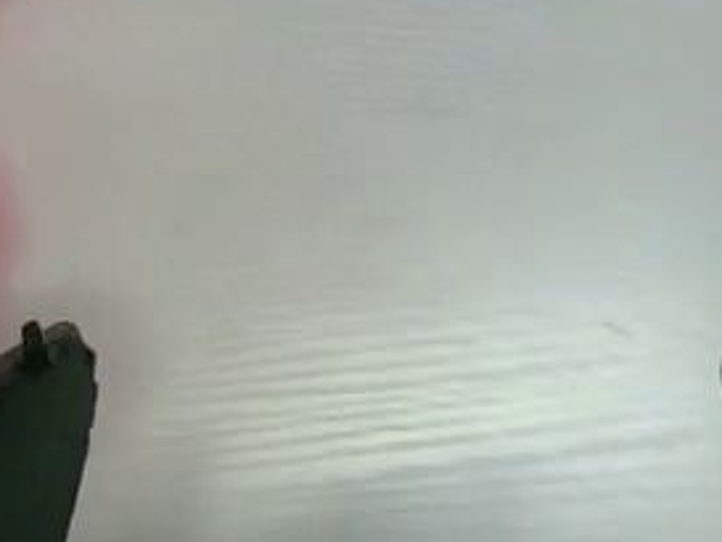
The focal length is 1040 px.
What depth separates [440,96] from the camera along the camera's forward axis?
11.14 inches

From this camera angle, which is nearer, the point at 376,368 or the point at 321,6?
the point at 376,368

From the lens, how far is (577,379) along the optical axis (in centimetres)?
26.7

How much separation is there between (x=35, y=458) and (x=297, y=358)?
0.456 ft

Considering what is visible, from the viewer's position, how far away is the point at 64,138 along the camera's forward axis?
27.6 centimetres

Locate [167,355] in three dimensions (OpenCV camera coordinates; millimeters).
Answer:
(-48, 21, 265)

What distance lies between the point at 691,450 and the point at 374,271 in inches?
3.64

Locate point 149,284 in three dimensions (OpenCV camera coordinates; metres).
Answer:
(-0.054, 0.003, 0.269)

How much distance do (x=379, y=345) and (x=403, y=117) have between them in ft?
0.20

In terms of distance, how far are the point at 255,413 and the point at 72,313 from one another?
52 millimetres

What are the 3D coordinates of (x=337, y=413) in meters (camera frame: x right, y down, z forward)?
(-0.006, 0.035, 0.263)

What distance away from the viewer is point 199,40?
284 mm

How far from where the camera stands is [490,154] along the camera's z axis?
280 mm

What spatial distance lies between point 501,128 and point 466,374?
0.07 metres

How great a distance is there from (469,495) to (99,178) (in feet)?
0.41

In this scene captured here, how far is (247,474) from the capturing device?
0.848 ft

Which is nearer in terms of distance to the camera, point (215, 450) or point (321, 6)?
point (215, 450)

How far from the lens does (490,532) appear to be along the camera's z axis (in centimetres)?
25.6

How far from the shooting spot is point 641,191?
279 millimetres

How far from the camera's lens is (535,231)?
0.904 feet

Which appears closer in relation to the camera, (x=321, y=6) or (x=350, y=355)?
(x=350, y=355)
